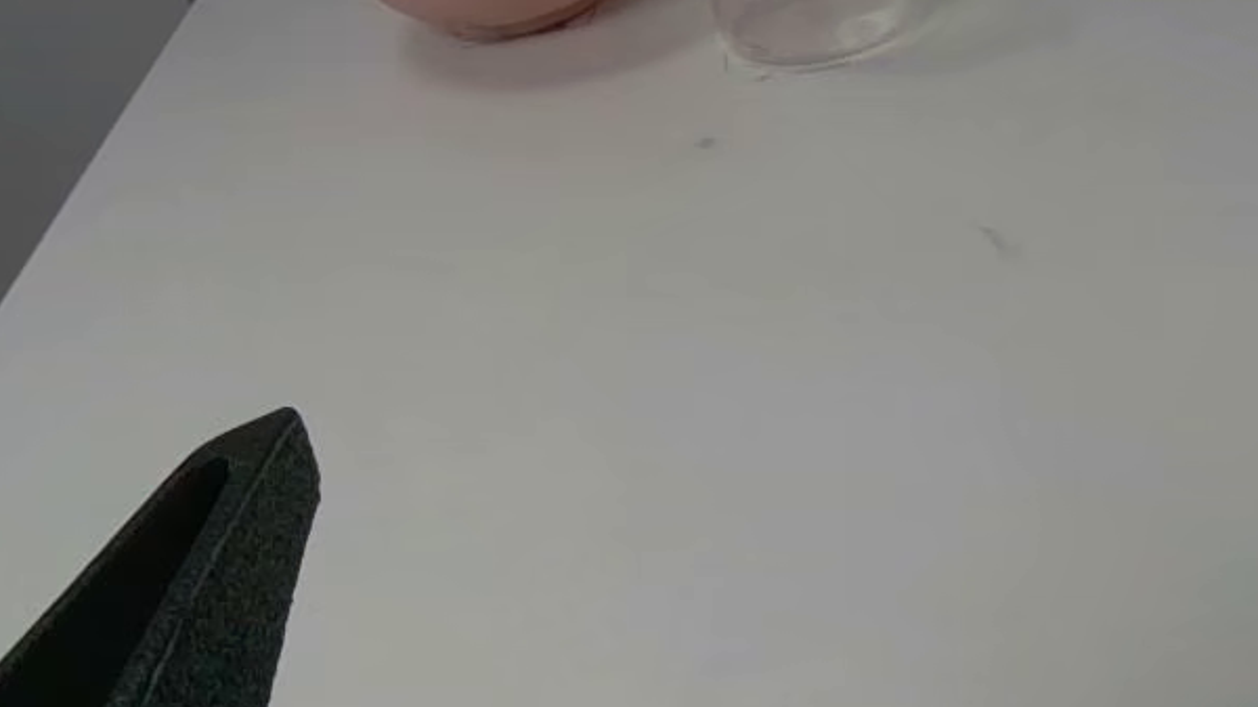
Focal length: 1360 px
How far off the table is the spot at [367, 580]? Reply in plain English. Its height is 0 mm.
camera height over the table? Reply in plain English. The camera is at 220 mm.
